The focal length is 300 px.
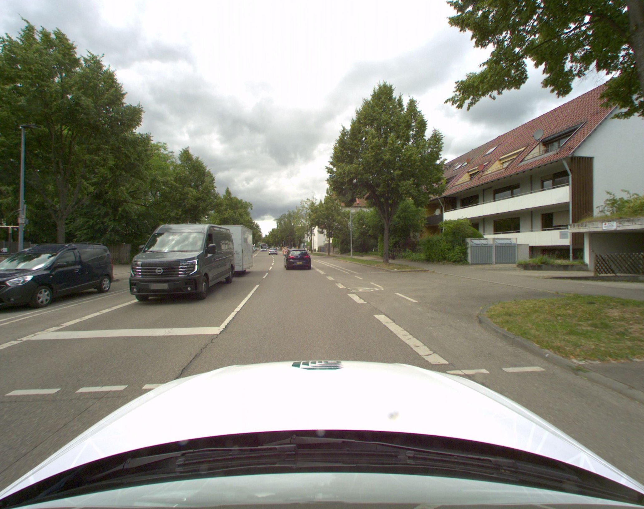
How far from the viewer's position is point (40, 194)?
12226 millimetres

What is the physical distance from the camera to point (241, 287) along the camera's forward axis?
1211cm

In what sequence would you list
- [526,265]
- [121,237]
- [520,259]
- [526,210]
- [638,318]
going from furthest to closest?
[121,237] > [526,210] > [520,259] > [526,265] > [638,318]

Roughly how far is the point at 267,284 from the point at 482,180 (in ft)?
77.7

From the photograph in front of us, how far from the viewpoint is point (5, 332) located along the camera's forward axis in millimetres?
5762

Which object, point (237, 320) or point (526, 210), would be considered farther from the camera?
point (526, 210)

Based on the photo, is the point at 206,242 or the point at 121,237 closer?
the point at 206,242

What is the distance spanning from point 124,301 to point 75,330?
3.49 meters

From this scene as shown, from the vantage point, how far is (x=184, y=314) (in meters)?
7.21

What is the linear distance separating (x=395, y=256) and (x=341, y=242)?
24.4m

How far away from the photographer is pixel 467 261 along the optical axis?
1938 cm

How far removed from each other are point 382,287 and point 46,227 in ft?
107

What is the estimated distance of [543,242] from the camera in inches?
850

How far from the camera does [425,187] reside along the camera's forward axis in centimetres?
2039

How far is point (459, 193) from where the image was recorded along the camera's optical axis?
1264 inches

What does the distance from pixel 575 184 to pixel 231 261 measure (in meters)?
21.4

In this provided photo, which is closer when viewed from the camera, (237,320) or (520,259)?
(237,320)

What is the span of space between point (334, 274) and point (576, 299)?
10929 mm

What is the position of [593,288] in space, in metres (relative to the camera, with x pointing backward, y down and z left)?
(-9.59, 1.03, -8.31)

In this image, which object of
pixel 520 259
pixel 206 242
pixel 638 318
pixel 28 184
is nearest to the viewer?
pixel 638 318

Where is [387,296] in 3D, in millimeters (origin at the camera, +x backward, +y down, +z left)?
(-9278, 1241, -1951)

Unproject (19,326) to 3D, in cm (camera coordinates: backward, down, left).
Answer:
(-624, 151, 641)

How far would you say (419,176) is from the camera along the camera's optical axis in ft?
64.4
